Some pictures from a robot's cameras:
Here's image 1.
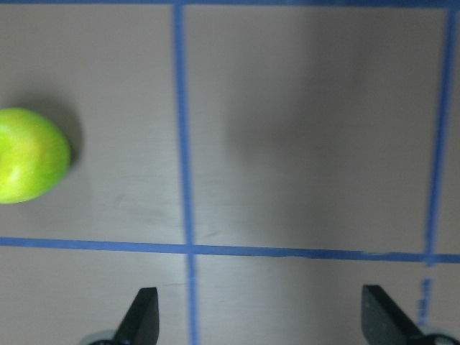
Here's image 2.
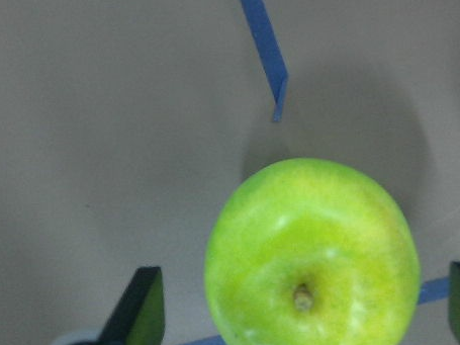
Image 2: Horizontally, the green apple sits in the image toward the right.
